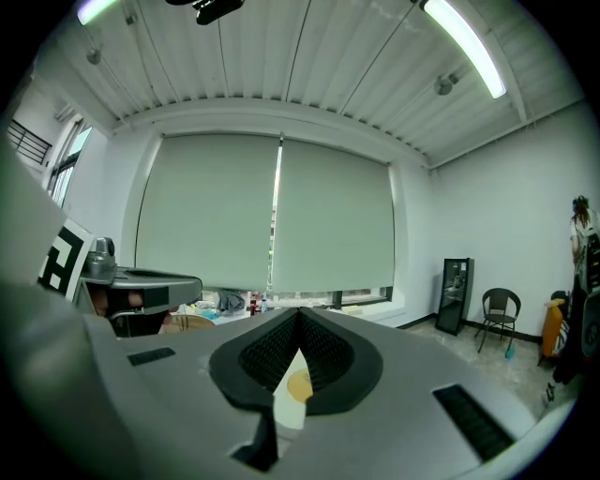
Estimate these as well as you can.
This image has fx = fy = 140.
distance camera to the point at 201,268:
1.32 metres.
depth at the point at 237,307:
1.28 metres.
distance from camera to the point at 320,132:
1.62 metres.
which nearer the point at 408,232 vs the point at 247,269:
The point at 247,269.
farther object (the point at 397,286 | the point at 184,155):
The point at 397,286.
